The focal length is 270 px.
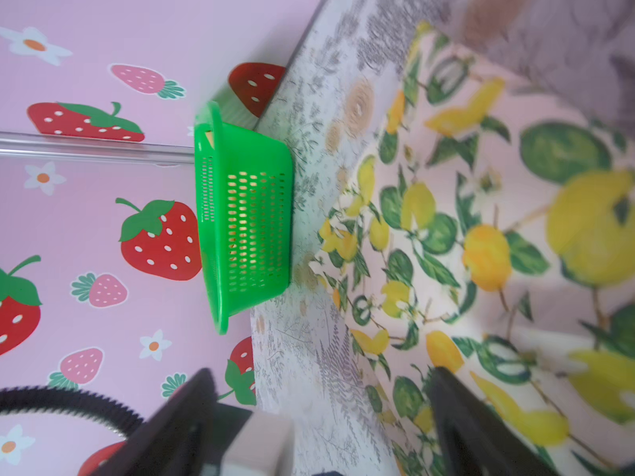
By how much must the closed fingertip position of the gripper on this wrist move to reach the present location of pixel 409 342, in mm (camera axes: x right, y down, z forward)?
(46, 2, 45)

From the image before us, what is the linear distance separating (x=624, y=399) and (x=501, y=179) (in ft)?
0.22

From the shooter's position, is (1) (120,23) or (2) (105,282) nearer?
(1) (120,23)

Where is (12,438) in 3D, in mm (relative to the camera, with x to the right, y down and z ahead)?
(-553, 340, 501)

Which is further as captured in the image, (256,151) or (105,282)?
(105,282)

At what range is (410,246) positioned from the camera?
0.14 metres

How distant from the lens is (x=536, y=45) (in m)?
0.10

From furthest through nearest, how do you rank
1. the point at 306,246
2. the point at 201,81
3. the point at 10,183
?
the point at 10,183 → the point at 201,81 → the point at 306,246

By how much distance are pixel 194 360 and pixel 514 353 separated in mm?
707

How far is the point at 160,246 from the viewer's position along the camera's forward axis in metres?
0.64

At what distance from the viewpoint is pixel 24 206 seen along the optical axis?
1.755ft

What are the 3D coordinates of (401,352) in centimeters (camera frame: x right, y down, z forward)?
(4.6, 5.8, 14.7)

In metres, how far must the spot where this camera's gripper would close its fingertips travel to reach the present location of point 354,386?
0.17

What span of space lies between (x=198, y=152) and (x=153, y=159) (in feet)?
0.46

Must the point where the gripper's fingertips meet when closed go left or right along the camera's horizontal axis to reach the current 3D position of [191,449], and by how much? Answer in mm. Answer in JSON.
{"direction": "left", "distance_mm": 41}

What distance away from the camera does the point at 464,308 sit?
0.11m

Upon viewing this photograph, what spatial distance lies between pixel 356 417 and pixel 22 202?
2.338 ft

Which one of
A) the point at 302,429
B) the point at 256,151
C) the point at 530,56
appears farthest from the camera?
the point at 302,429

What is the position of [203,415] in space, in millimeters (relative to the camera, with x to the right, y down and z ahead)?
(-38, 54, 89)

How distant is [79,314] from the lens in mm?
562

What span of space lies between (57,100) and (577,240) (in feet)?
2.11

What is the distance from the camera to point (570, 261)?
0.08 metres

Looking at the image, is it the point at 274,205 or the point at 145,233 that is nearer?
the point at 274,205

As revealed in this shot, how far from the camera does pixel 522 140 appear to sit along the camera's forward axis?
3.47 inches

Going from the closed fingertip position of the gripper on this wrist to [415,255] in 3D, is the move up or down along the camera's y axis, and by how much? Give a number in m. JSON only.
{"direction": "up", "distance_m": 0.041}

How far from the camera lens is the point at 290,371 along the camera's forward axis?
0.40 m

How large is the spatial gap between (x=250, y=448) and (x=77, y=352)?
659 millimetres
